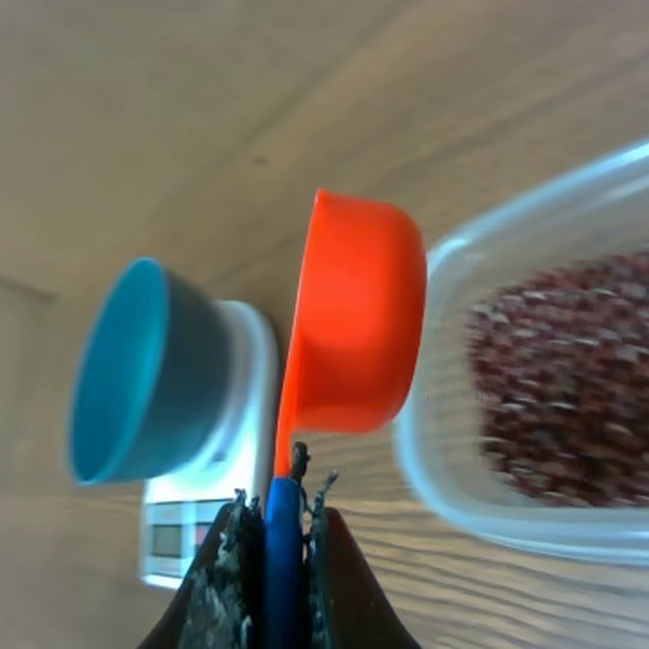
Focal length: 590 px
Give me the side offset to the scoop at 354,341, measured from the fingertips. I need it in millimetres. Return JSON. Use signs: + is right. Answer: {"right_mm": 11}
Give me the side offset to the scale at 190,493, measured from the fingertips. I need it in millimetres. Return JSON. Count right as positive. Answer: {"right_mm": -85}
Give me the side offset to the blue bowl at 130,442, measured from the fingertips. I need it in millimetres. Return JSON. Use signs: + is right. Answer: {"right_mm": -105}
